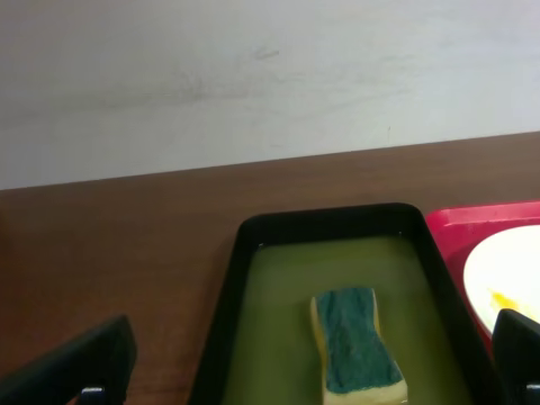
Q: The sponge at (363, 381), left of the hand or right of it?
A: right
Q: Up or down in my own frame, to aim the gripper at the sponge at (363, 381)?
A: down
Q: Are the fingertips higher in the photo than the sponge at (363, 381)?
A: yes
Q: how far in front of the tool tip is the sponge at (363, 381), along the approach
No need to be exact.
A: around 9 centimetres
